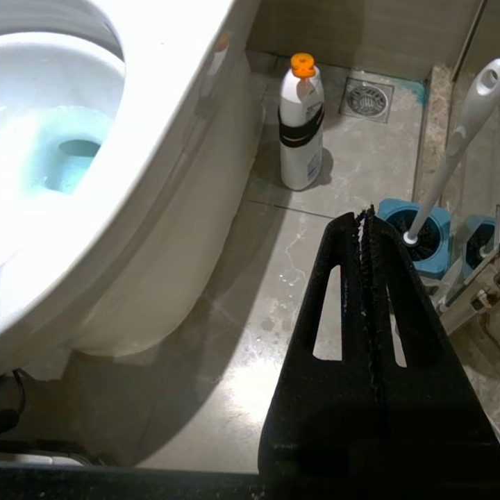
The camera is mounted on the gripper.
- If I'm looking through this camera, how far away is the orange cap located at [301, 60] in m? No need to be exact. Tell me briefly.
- 0.58 meters or so.
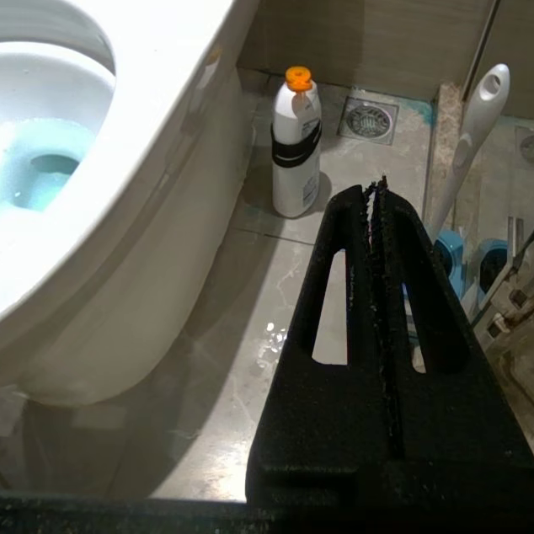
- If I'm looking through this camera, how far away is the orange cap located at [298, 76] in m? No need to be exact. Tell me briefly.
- 0.66 meters or so.
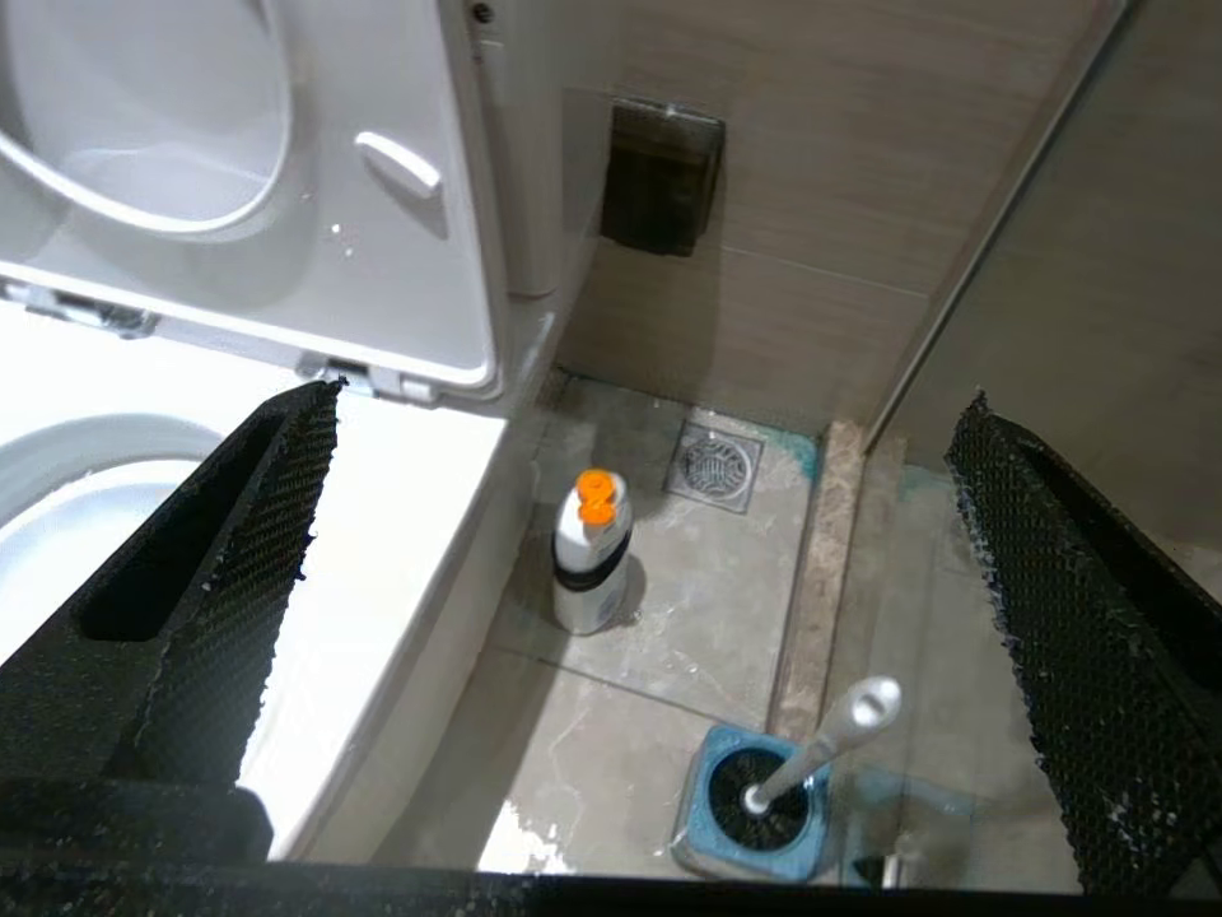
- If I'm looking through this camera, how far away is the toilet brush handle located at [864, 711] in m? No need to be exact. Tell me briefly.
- 0.42 meters or so.
